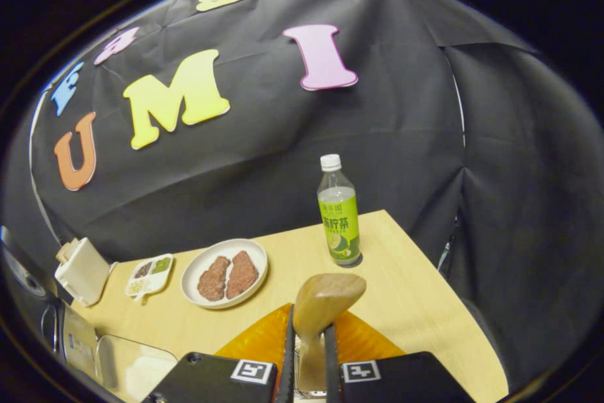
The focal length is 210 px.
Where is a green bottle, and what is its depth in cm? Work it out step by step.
Location: (335, 192)
Edge pixels: (321, 212), (356, 207)
Span in the image = √((356 − 321)² + (212 − 207)²) = 35 px
Actual span ≈ 5.8 cm
Depth = focal length × actual span / span in the image = 210 × 5.8 / 35 = 34.8 cm
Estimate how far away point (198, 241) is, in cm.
68.2
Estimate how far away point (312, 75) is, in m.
0.467
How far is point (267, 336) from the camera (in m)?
0.097
